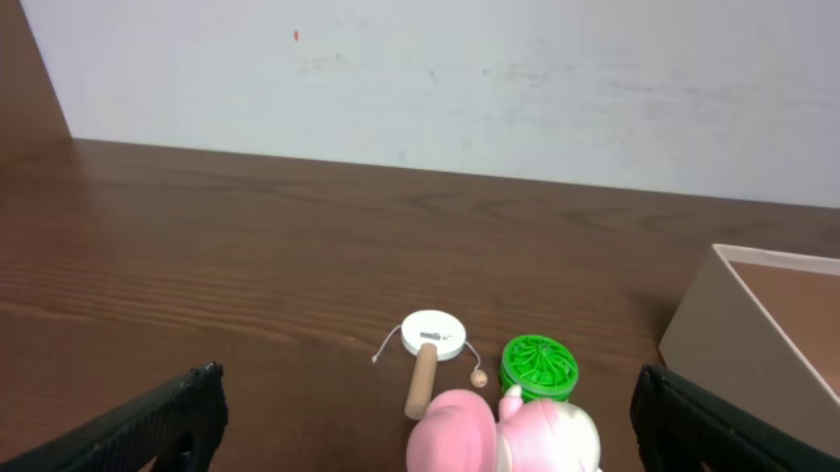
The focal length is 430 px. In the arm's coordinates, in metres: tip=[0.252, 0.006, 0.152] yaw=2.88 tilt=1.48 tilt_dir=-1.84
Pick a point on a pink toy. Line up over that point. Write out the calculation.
Pink toy: at (541, 439)
Going straight down, the gripper lands: below the picture
Offset right in the picture ≈ 0.074 m
Offset up in the picture ≈ 0.072 m
Picture right, in the arm's axes = (cos(yaw), sin(yaw)) = (cos(2.88), sin(2.88)) = (-0.966, 0.259)
Picture up, in the arm's axes = (-sin(yaw), cos(yaw)) = (-0.259, -0.966)
Move = offset right × picture right + offset up × picture up = 0.074 × (-0.966, 0.259) + 0.072 × (-0.259, -0.966) = (-0.090, -0.050) m
Goal = tip + move = (0.252, 0.006) + (-0.090, -0.050) = (0.162, -0.044) m
Length of the move = √((-0.090)² + (-0.050)²) = 0.103 m
Already lined up (within 0.02 m)? 0.103 ≥ 0.02, so no
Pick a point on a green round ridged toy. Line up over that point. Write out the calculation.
Green round ridged toy: at (538, 361)
Going straight down, the gripper lands: below the picture
Offset right in the picture ≈ 0.092 m
Offset up in the picture ≈ 0.142 m
Picture right, in the arm's axes = (cos(yaw), sin(yaw)) = (cos(2.88), sin(2.88)) = (-0.966, 0.259)
Picture up, in the arm's axes = (-sin(yaw), cos(yaw)) = (-0.259, -0.966)
Move = offset right × picture right + offset up × picture up = 0.092 × (-0.966, 0.259) + 0.142 × (-0.259, -0.966) = (-0.126, -0.113) m
Goal = tip + move = (0.252, 0.006) + (-0.126, -0.113) = (0.126, -0.107) m
Length of the move = √((-0.126)² + (-0.113)²) = 0.169 m
Already lined up (within 0.02 m)? 0.169 ≥ 0.02, so no
